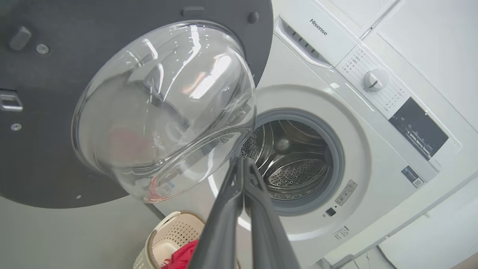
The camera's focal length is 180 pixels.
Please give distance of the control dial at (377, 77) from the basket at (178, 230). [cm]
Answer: ~68.1 centimetres
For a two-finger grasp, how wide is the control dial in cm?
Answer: ~5.4 centimetres
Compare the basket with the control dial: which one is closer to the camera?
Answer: the control dial
